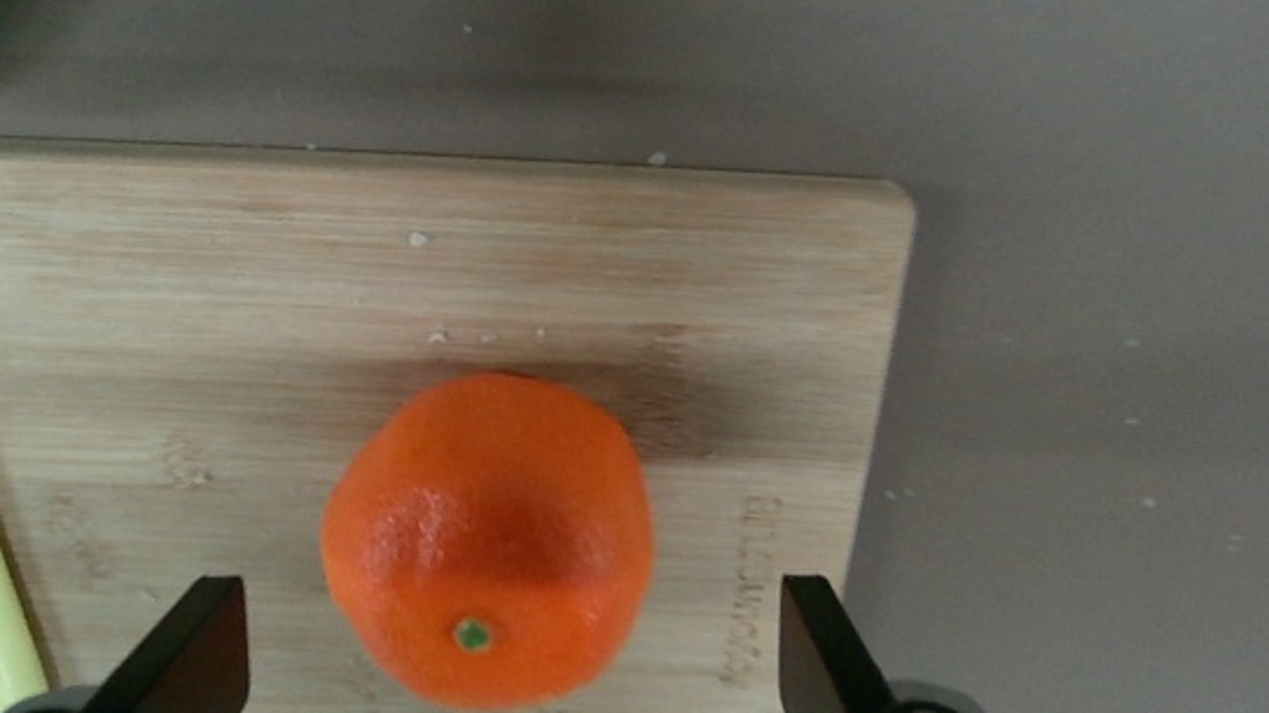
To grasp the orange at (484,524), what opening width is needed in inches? 2.8 inches
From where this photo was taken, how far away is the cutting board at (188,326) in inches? 8.7 inches
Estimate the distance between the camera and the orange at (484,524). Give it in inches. 7.0 inches
